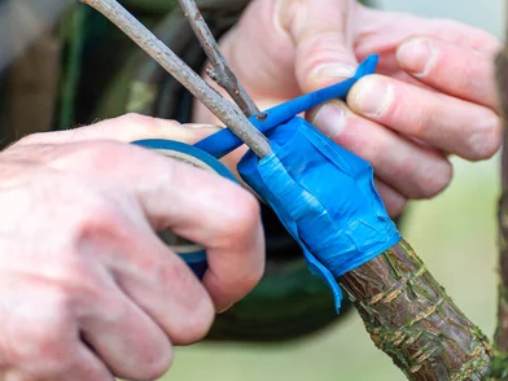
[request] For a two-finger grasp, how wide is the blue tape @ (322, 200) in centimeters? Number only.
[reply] 3.3
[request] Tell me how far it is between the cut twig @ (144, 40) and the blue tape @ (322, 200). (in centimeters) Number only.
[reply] 7.6
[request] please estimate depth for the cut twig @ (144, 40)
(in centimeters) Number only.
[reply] 39.5
